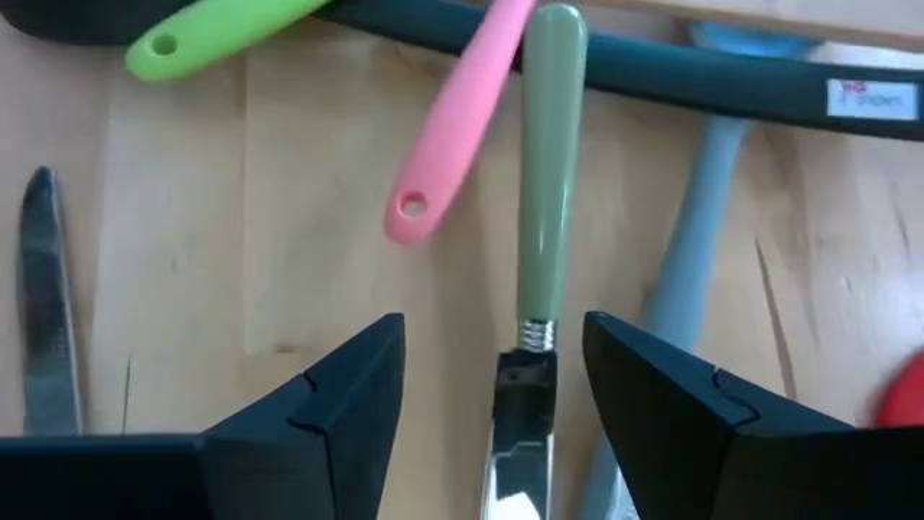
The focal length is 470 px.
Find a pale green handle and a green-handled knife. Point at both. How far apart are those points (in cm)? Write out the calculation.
Pale green handle: pixel (556, 31), depth ≈ 14.5 cm
Green-handled knife: pixel (517, 468), depth ≈ 13.3 cm
Gap in the image plane ≈ 13.1 cm
Depth gap = 14.5 - 13.3 = 1.2 cm
Distance = √(gap in the image plane² + depth gap²) = √(13.1² + 1.2²) = 13.2 cm
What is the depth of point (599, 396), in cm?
9.8
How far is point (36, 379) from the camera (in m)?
0.141
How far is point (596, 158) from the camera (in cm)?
16.6
